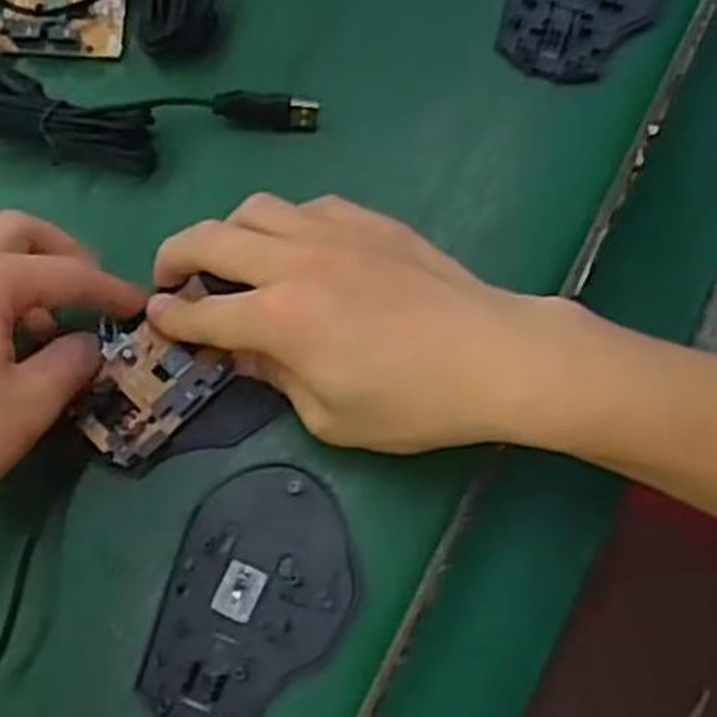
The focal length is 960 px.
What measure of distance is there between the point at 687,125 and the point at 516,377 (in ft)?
0.623

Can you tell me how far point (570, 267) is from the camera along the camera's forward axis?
43.8cm

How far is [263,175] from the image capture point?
17.64 inches

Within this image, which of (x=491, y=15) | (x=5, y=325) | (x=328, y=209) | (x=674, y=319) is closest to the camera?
(x=5, y=325)

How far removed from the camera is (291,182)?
1.473 ft

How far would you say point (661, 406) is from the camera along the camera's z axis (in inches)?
12.94

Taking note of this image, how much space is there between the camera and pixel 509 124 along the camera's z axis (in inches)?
17.96

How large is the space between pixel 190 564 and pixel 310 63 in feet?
0.791

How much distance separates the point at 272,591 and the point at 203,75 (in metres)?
0.242

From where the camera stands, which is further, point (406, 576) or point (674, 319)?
point (674, 319)

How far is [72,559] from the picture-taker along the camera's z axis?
15.43 inches

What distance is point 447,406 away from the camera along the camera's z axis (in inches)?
13.18

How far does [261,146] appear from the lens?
17.63 inches

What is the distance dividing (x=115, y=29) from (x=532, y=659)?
34.1 cm

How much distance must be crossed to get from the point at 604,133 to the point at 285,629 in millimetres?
270

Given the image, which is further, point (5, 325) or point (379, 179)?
point (379, 179)

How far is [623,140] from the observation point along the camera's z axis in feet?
1.497

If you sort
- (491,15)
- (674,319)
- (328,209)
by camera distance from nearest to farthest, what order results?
(328,209) → (674,319) → (491,15)

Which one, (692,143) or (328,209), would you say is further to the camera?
(692,143)

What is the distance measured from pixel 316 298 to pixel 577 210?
0.521 feet

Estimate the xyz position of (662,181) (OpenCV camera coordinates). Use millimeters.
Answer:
(139, -81, 443)

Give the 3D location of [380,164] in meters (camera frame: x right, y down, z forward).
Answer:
(0.010, -0.090, 0.451)

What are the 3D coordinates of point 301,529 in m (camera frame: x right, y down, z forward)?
(-0.024, 0.071, 0.393)
